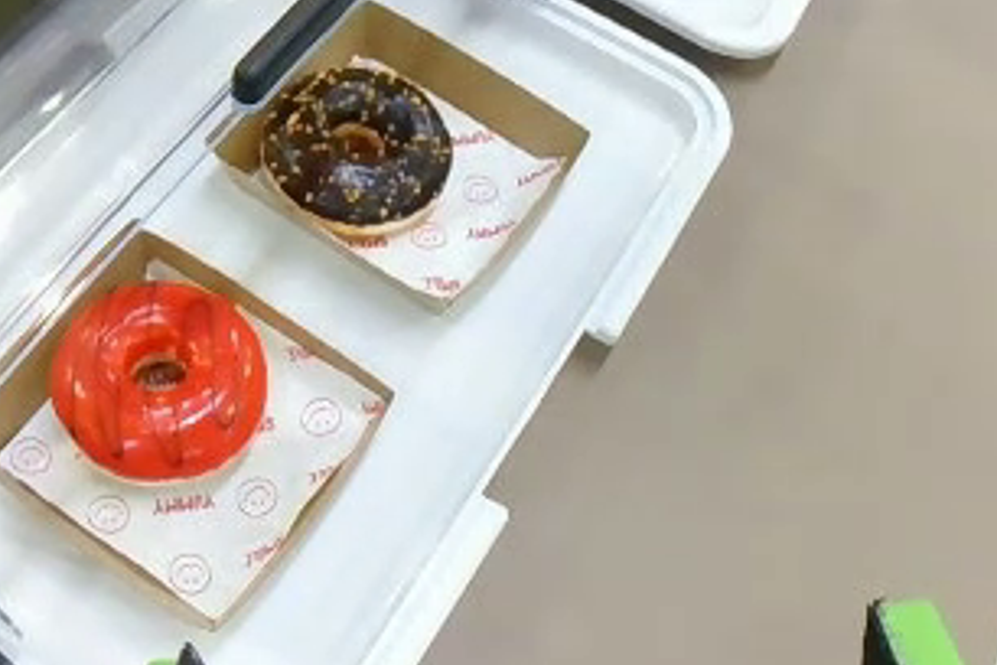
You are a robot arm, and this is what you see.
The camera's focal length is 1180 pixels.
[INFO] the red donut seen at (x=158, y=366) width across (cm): 9
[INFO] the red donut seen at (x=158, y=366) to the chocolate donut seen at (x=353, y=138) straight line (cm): 15
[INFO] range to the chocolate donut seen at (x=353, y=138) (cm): 57
